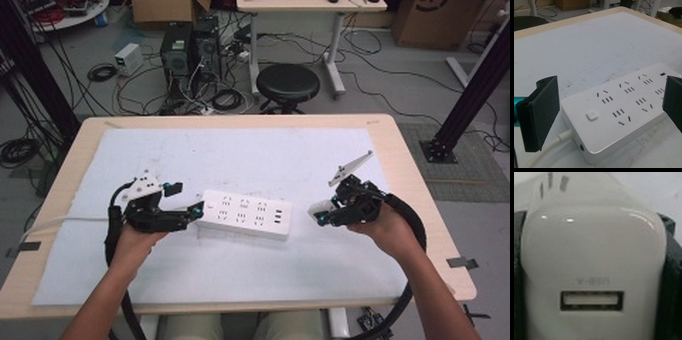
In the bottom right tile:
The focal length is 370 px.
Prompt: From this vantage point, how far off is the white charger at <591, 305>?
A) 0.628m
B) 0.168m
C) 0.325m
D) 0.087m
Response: D)

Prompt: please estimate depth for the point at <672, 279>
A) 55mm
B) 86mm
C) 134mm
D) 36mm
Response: B)

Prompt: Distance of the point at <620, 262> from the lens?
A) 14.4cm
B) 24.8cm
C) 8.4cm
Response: C)

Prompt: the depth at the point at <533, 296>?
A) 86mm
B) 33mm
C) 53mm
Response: A)

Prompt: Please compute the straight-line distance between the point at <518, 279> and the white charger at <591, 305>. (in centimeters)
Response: 1.8cm

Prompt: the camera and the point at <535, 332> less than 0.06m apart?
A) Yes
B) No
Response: B)

